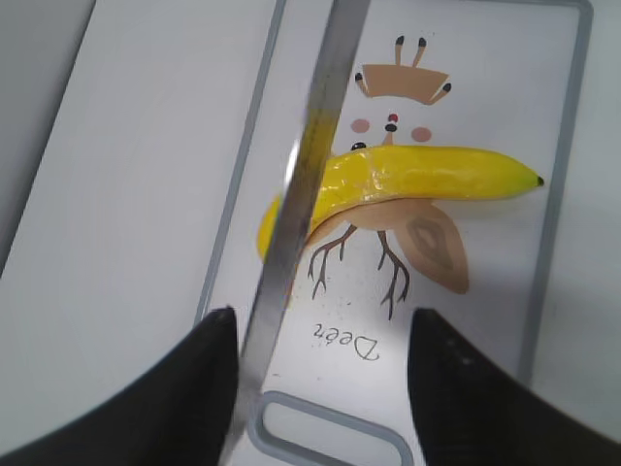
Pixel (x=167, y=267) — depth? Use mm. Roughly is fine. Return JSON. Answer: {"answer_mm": 360}
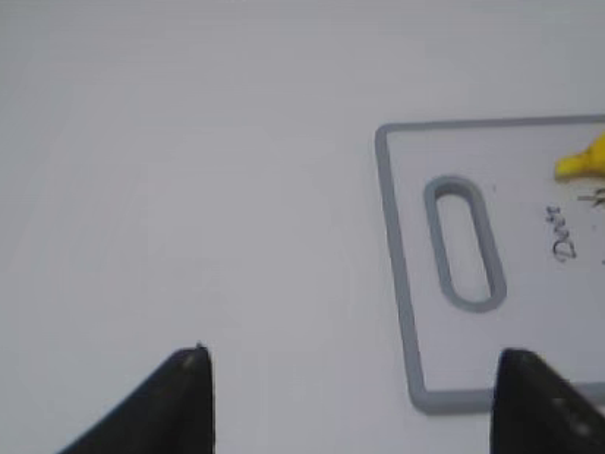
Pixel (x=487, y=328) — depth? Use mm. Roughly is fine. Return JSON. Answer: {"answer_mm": 416}
